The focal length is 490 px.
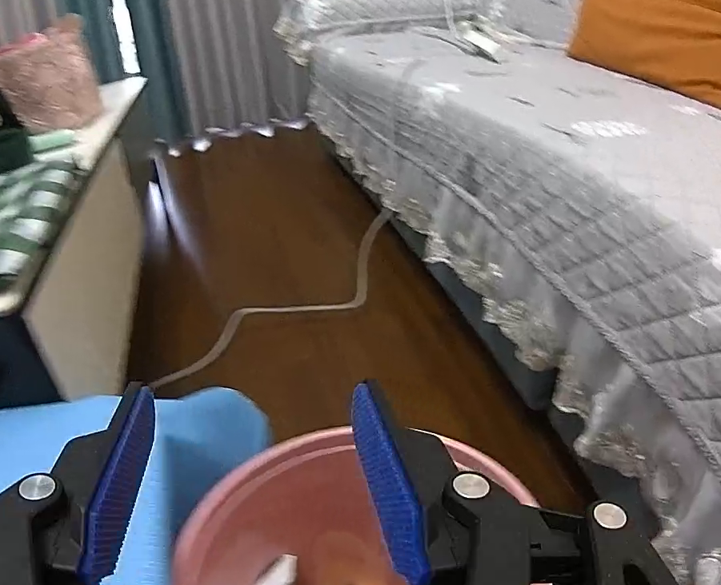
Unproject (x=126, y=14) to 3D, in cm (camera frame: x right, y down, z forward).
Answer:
(-91.8, -117.0, 163.5)

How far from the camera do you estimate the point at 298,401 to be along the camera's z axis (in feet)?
2.49

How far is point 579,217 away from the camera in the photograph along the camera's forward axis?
0.47 metres

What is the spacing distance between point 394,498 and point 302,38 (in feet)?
5.26

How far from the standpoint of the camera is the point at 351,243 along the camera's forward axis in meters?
1.18

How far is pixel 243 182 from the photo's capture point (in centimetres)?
154.7

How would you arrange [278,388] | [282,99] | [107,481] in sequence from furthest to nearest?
[282,99] → [278,388] → [107,481]

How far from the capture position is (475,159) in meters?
0.66

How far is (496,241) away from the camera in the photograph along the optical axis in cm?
64.9

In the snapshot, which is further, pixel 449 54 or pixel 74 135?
pixel 449 54

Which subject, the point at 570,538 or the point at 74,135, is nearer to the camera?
the point at 570,538

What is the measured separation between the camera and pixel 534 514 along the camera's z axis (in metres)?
0.08

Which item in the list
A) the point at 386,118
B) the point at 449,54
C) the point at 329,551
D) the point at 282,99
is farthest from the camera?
the point at 282,99

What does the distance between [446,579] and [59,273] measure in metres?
0.43

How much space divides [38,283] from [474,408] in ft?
2.05

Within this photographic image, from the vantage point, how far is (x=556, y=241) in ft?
1.71

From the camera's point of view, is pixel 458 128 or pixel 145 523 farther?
pixel 458 128

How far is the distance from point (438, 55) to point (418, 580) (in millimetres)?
1140

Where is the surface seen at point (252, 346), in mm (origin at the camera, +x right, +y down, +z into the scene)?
(-192, 98, 867)

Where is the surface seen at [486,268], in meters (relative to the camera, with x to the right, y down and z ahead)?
(0.181, -0.033, 0.683)

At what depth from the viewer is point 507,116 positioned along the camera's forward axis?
1.974 feet

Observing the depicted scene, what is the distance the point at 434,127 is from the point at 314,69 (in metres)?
0.87

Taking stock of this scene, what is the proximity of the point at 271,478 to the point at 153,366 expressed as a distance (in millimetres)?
559
